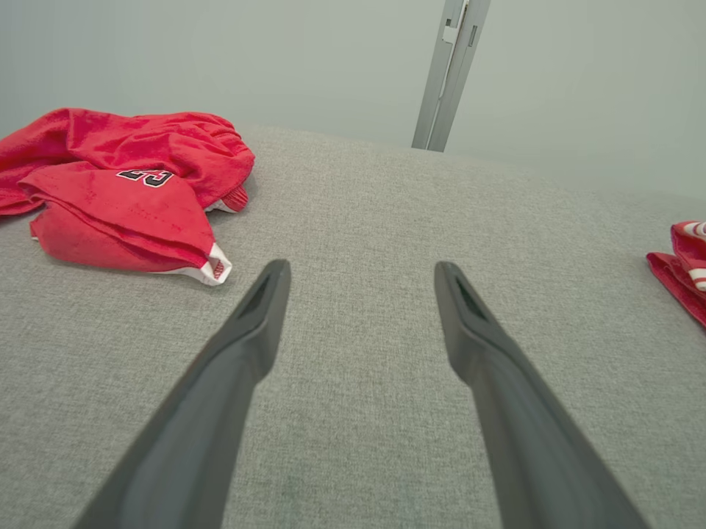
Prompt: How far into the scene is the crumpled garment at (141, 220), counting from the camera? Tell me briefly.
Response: 8.6 inches.

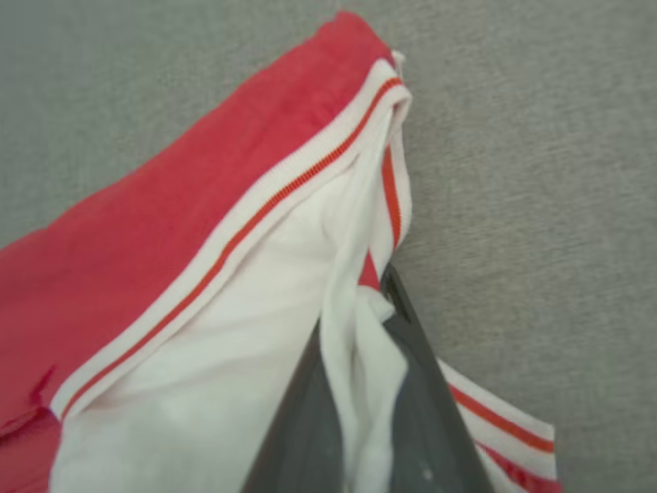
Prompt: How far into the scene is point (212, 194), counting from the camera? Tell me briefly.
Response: 5.2 inches.

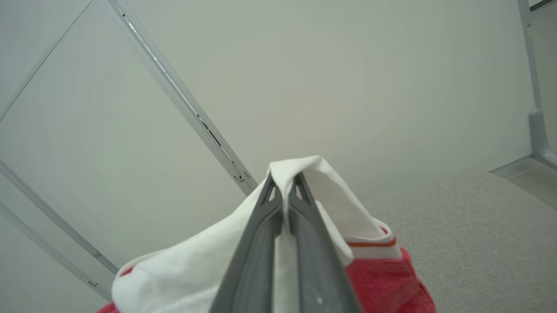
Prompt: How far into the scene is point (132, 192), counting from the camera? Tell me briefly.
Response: 37.8 inches.

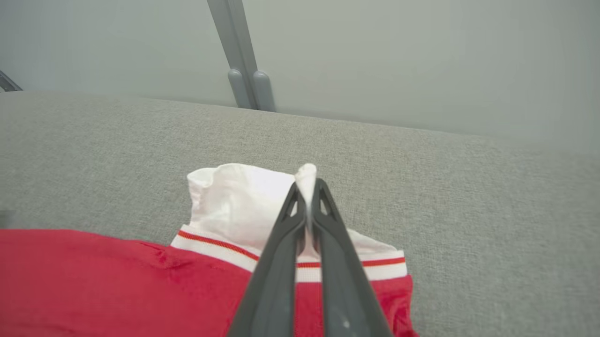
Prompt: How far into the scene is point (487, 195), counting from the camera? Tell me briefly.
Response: 8.6 inches.

